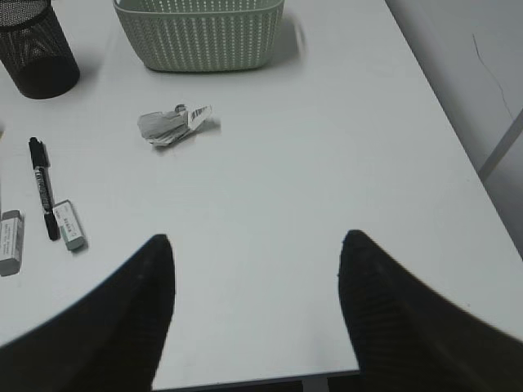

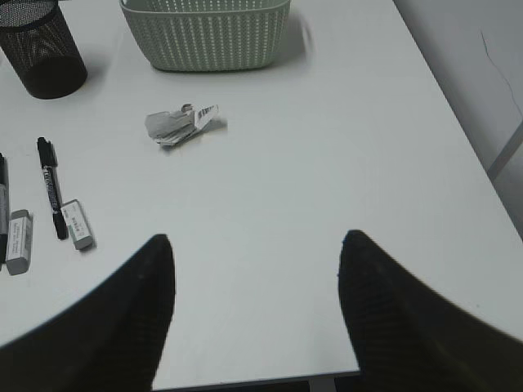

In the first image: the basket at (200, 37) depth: 0.445 metres
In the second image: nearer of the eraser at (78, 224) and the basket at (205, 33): the eraser
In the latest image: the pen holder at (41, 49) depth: 0.428 metres
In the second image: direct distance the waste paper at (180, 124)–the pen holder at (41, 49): 0.168 metres
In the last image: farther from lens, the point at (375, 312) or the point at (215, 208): the point at (215, 208)
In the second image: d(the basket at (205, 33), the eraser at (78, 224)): 0.239 metres
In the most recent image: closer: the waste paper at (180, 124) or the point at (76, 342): the point at (76, 342)
